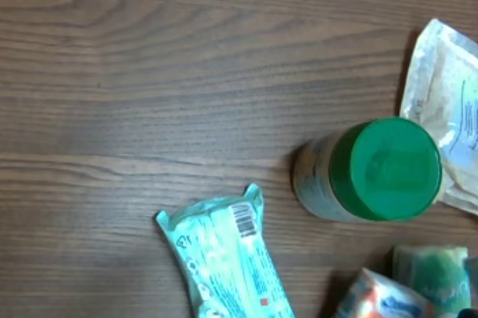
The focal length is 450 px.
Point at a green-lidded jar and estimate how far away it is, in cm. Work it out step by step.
Location: (367, 171)
Edges: (293, 175), (439, 165)
Apparent size = sqrt((439 - 293)^2 + (175 - 165)^2) = 146 px
True size: about 9.7 cm
Depth = focal length * true size / apparent size = 450 * 9.7 / 146 = 29.9 cm
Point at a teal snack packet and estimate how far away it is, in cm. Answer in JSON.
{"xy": [429, 266], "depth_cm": 34.1}
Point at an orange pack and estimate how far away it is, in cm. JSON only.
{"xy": [386, 314], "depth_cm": 31.9}
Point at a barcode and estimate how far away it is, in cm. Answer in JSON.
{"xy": [244, 220], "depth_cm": 32.0}
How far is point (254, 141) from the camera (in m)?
0.35
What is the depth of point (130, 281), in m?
0.33
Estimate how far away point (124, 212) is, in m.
0.33
